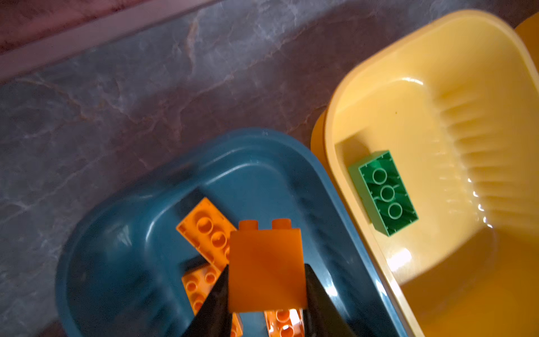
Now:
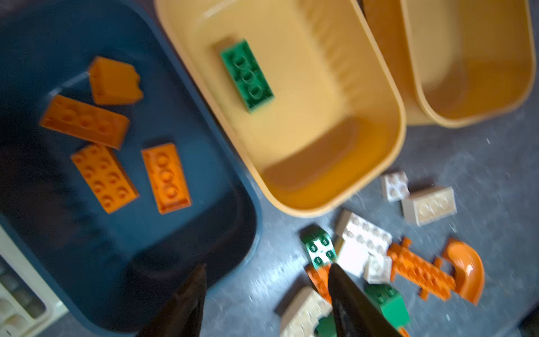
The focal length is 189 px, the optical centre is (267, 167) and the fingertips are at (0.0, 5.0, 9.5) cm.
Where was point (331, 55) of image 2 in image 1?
[478, 160]
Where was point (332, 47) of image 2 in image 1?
[483, 153]
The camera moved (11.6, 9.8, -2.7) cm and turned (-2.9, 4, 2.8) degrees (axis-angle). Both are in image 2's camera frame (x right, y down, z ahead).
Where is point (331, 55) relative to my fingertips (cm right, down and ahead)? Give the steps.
Match in image 1: (478, 160)
Lens distortion: small
Without the rotation = (478, 160) rotated by (2.9, -4, -2.8) degrees = (451, 142)
Disparity in x = 451 - 331 = 120 px
Pixels from centre = 451 - 267 = 184 px
Depth = (focal length × move right - pixels from centre × move ahead) / disparity = (189 × 11.6 - 184 × (-2.7)) / 120 = (2192.4 - (-496.8)) / 120 = 2689.2 / 120 = 22.4 cm
Right of the camera ≈ 7.7 cm
Down from the camera ≈ -12.4 cm
From the fingertips = (right, down, depth) - fingertips = (7.7, -12.4, 22.4) - (0.0, 5.0, 9.5) = (7.7, -17.4, 12.9) cm
Between the fingers? no
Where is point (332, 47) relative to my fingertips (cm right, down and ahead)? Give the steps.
Match in image 1: (483, 153)
Lens distortion: small
Without the rotation = (483, 153) rotated by (2.9, -4, -2.8) degrees = (455, 135)
Disparity in x = 455 - 332 = 123 px
Pixels from centre = 455 - 267 = 188 px
Depth = (focal length × move right - pixels from centre × move ahead) / disparity = (189 × 11.6 - 188 × (-2.7)) / 123 = (2192.4 - (-507.6)) / 123 = 2700 / 123 = 22.0 cm
Right of the camera ≈ 7.6 cm
Down from the camera ≈ -13.0 cm
From the fingertips = (right, down, depth) - fingertips = (7.6, -13.0, 22.0) - (0.0, 5.0, 9.5) = (7.6, -18.0, 12.5) cm
Between the fingers? no
